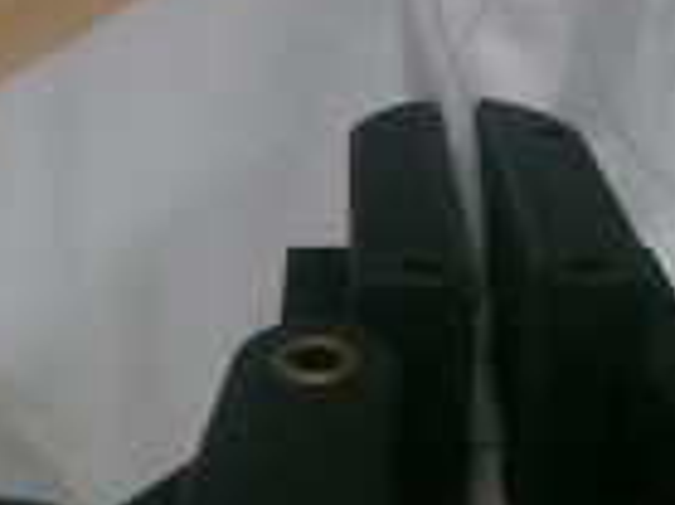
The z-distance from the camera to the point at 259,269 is 0.13 m.
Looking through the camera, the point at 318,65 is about 0.15 m away.
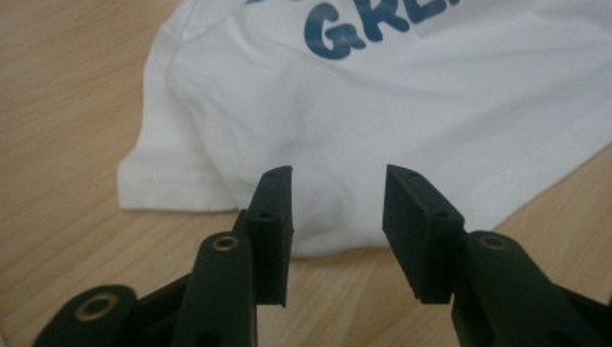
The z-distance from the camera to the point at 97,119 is 0.19 m.
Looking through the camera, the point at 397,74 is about 0.19 m away.
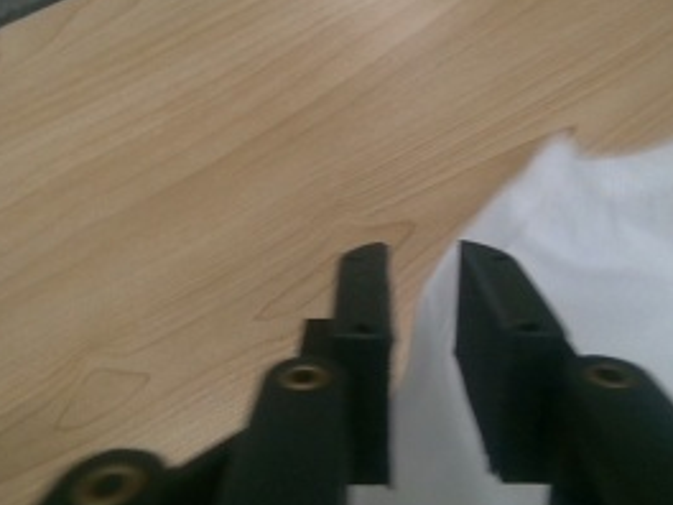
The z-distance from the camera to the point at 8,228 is 0.21 m.
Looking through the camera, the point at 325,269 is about 0.19 m away.
